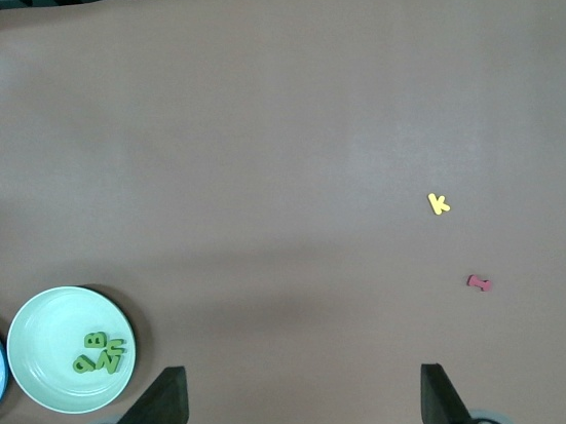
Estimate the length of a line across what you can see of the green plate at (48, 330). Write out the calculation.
True size ≈ 20.1 cm
Opposite edges: (71, 286), (71, 413)
Size in pixels = 413 - 286 = 127 px
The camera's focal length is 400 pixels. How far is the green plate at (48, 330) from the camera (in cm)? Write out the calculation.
Distance from the camera = focal length · true size / size in pixels = 400 · 20.1 / 127 = 63.3 cm
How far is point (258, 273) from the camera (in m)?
0.61
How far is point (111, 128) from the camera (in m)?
0.61
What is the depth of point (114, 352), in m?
0.62
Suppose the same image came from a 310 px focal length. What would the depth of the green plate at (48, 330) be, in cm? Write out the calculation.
Distance from the camera = focal length · true size / size in pixels = 310 · 20.1 / 127 = 49.1 cm
